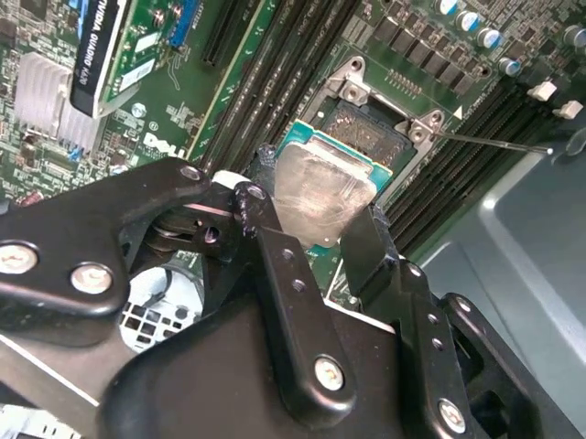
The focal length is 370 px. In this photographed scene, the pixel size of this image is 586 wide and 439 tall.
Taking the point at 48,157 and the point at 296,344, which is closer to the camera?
the point at 296,344

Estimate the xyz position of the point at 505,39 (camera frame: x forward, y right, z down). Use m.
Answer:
(0.183, 0.109, -0.091)

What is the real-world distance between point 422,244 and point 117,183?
220mm

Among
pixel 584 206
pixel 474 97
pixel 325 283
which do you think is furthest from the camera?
pixel 325 283

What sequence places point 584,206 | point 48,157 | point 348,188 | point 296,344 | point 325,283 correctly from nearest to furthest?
point 296,344, point 348,188, point 584,206, point 48,157, point 325,283

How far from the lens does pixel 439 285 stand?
0.787 feet

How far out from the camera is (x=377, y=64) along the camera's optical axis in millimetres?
190

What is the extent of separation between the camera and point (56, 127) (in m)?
0.206

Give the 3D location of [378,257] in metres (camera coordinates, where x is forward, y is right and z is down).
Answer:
(0.127, 0.031, 0.014)

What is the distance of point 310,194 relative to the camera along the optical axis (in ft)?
0.474

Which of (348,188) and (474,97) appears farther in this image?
(474,97)

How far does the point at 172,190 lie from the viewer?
9.3 cm

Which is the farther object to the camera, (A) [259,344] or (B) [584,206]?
(B) [584,206]

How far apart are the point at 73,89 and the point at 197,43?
0.075 metres

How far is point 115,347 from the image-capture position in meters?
0.061

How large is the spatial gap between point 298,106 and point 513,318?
0.159 m

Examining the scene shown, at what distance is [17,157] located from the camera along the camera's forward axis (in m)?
0.225

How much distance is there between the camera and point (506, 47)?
7.27 inches

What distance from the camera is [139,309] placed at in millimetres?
307

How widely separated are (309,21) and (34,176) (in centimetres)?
19.7

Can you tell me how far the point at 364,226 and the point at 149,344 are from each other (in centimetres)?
22.7

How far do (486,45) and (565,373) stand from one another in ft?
0.508

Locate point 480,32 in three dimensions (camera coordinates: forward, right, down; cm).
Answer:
(18.0, 9.5, -9.3)
